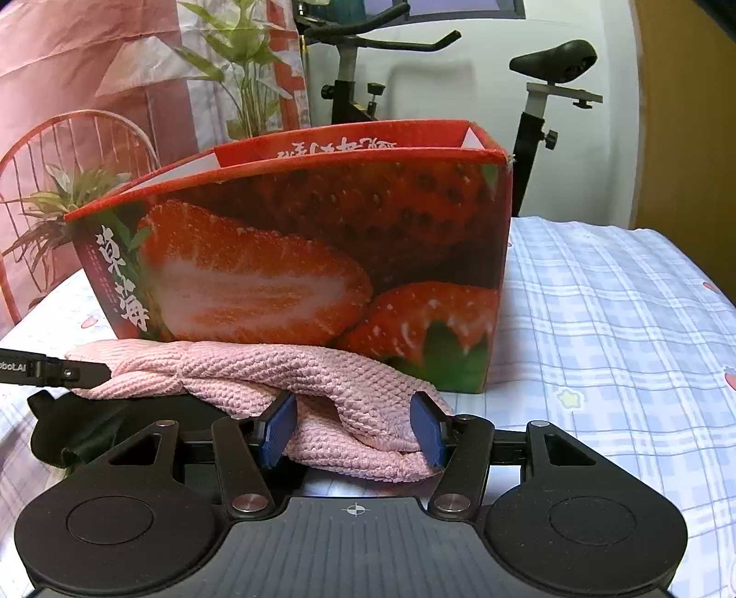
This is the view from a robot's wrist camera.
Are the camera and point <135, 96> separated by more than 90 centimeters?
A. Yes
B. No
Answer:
B
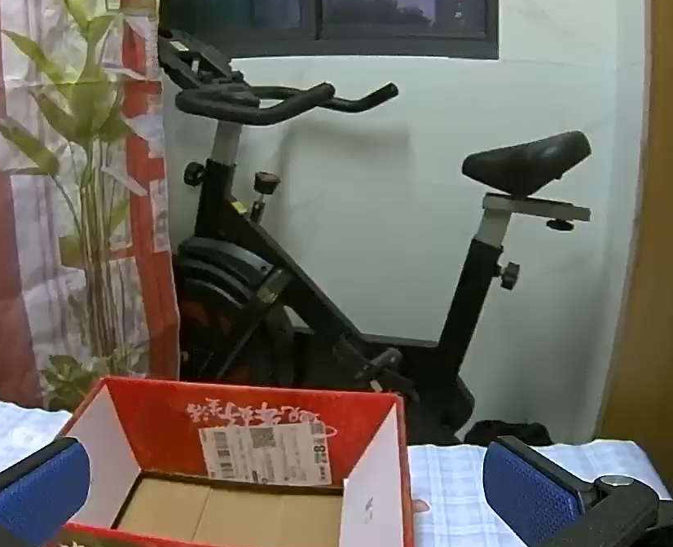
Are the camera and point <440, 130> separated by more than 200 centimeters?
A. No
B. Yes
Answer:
A
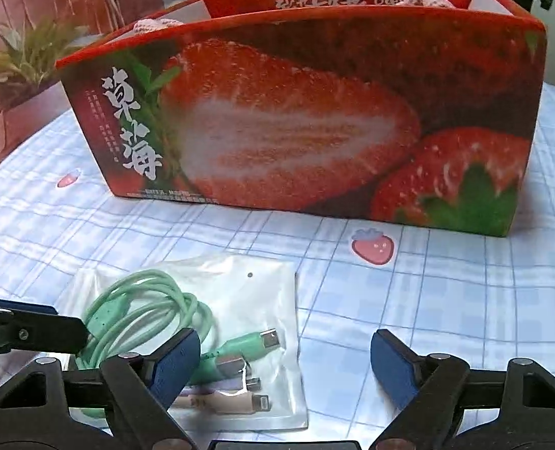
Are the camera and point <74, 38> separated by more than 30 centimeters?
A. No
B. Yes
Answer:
B
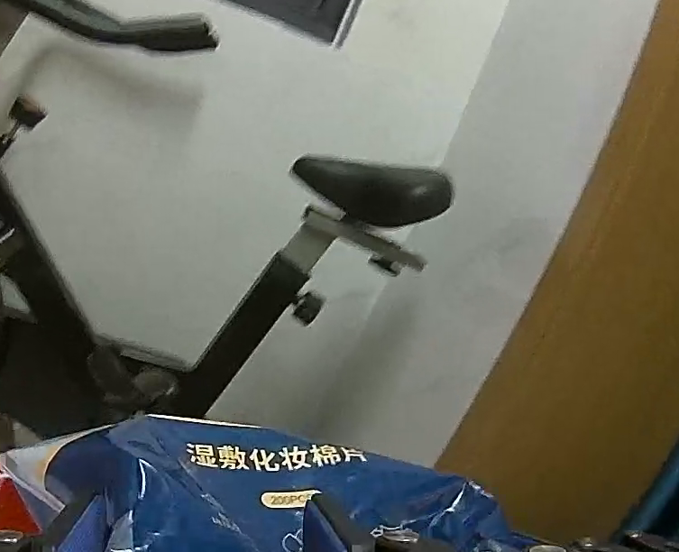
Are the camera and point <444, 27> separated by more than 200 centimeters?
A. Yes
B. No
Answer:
B
